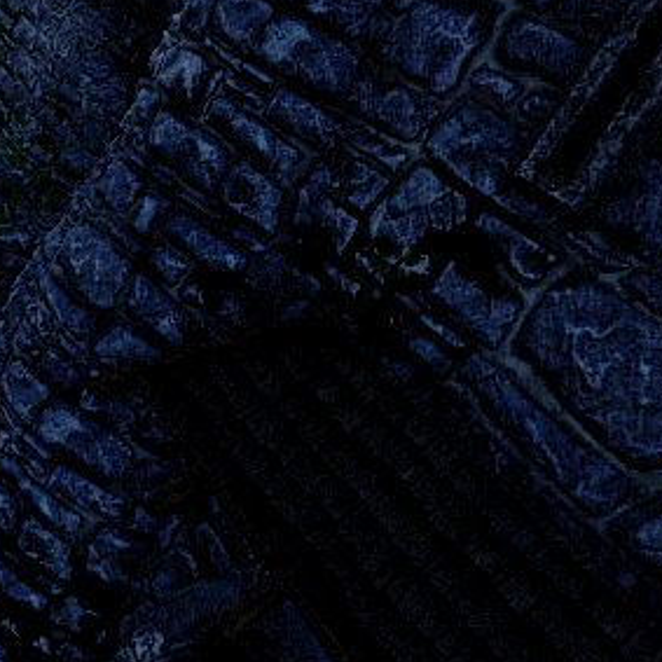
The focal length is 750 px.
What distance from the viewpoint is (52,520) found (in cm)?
722

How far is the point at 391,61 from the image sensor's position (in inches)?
241

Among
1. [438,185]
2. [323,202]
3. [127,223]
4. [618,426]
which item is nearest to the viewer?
[618,426]

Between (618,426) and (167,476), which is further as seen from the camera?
(167,476)

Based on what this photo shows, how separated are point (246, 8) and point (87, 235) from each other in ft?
8.41

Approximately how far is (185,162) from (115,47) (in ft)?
29.1

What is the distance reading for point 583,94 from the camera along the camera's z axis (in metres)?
5.04

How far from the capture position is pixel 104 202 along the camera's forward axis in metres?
7.21

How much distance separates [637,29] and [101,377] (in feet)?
15.3

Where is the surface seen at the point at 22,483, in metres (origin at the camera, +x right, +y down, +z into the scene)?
(-3.17, 1.55, 7.26)

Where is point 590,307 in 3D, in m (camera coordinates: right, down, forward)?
(1.61, -0.14, 4.99)

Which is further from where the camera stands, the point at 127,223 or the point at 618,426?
the point at 127,223

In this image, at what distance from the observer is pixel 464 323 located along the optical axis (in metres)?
5.52

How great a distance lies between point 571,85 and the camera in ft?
16.9

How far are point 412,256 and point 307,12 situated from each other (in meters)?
2.27

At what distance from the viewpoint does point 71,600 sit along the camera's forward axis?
24.4 ft

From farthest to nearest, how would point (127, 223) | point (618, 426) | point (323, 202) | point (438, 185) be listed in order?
1. point (127, 223)
2. point (323, 202)
3. point (438, 185)
4. point (618, 426)

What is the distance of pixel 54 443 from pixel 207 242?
2.56m

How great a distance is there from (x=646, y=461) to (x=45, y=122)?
12.3 meters

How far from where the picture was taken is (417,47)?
236 inches

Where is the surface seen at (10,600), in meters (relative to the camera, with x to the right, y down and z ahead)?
(-3.40, 2.84, 7.47)

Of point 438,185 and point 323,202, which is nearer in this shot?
point 438,185

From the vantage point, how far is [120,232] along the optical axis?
273 inches
